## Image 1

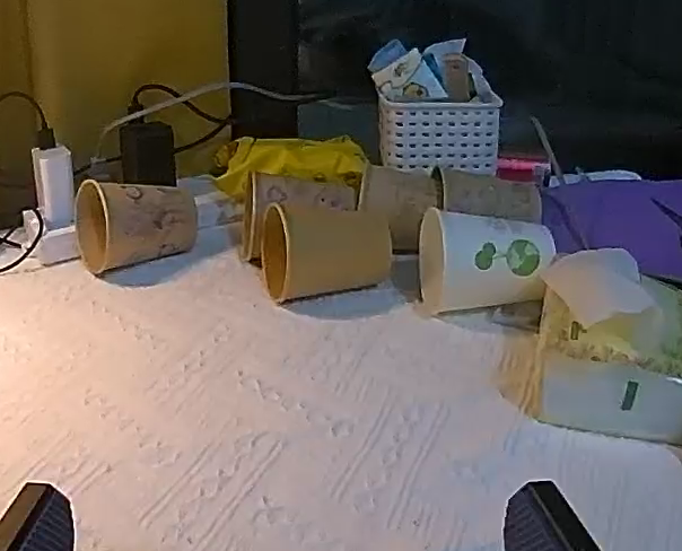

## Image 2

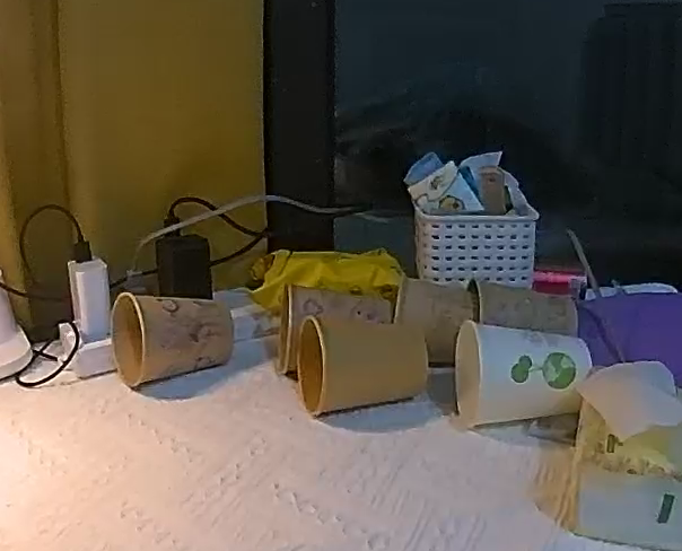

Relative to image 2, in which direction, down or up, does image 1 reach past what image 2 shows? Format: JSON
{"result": "down"}
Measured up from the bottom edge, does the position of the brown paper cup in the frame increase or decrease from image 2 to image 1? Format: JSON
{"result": "increase"}
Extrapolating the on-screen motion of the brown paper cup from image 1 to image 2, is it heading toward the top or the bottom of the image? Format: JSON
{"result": "the bottom"}
